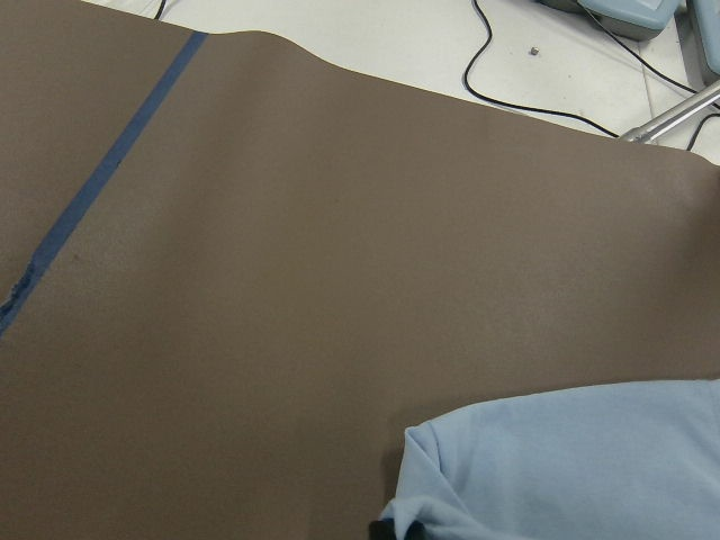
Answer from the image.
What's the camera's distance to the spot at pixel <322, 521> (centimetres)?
19.8 cm
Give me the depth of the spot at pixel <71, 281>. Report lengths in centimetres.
23.7 cm
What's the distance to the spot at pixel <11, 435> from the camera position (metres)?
0.198 m
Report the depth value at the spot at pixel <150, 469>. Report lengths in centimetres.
19.9 cm
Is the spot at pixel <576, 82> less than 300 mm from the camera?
no
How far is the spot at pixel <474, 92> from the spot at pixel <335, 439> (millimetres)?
430 mm
